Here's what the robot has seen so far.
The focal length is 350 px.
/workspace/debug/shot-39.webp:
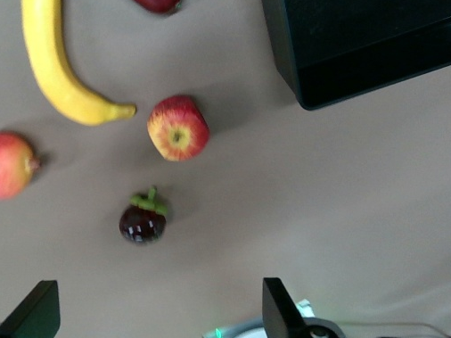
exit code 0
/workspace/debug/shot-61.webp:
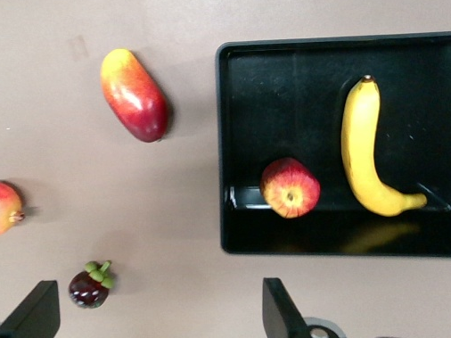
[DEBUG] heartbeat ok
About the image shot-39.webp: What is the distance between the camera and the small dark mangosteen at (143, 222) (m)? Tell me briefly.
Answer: I'd say 0.444 metres.
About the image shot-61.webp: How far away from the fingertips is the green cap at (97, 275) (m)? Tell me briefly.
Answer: About 0.406 metres from the green cap at (97, 275).
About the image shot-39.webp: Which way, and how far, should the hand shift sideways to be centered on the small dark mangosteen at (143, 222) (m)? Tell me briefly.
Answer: Looks like 0.043 metres to the left.
